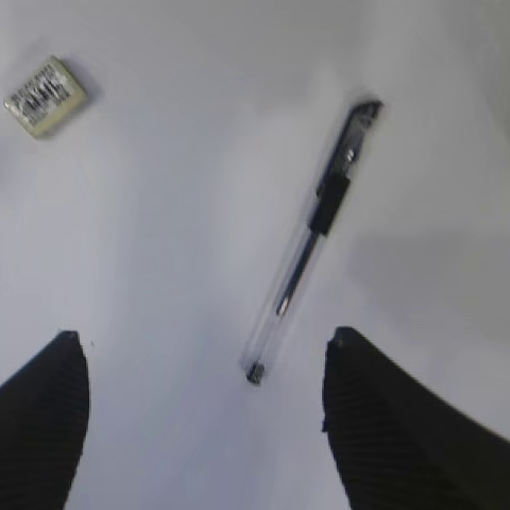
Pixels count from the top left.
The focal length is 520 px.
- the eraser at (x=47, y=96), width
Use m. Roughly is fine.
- About 0.03 m across.
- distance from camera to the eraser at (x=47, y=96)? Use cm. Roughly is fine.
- I'd say 24 cm.
